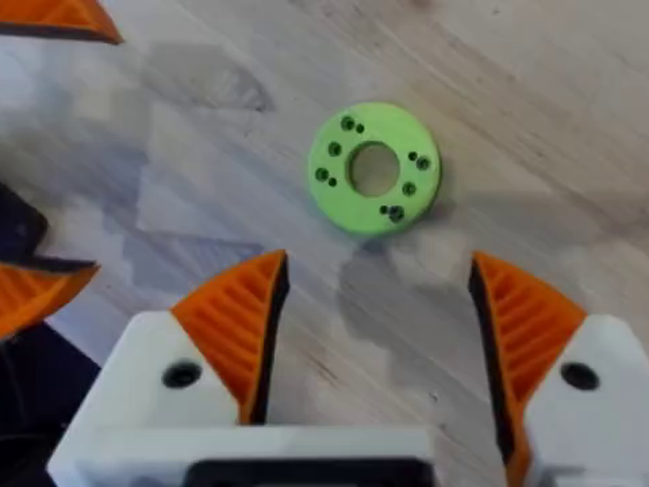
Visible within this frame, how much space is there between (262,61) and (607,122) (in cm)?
24.4

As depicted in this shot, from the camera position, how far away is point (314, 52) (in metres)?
0.35

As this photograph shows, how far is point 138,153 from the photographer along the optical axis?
392 mm

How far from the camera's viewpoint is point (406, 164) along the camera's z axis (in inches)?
12.89

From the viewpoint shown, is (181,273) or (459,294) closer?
(459,294)

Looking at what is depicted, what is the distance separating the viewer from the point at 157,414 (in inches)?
4.33

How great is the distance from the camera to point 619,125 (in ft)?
1.02

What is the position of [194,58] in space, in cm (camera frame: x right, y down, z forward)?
(-9.6, -13.8, 37.6)

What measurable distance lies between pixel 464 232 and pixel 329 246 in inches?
3.86

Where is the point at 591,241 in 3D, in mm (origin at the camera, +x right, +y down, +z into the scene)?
(181, -1, 322)

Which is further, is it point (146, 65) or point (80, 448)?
point (146, 65)

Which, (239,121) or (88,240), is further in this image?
(88,240)

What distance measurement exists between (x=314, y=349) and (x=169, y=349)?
0.25m

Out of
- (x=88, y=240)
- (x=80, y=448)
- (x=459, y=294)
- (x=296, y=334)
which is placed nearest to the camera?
(x=80, y=448)

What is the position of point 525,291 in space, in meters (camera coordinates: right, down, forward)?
(0.063, 0.015, 0.151)

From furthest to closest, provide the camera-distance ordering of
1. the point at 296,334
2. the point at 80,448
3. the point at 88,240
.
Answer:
the point at 88,240 > the point at 296,334 > the point at 80,448

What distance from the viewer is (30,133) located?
0.41 metres

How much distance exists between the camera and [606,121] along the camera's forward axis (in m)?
0.31

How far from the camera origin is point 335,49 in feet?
1.15

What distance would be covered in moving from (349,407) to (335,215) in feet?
0.48

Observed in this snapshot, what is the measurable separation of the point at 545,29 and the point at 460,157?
101mm

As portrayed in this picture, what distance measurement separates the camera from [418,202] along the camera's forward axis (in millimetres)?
328

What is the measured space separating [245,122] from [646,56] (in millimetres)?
279
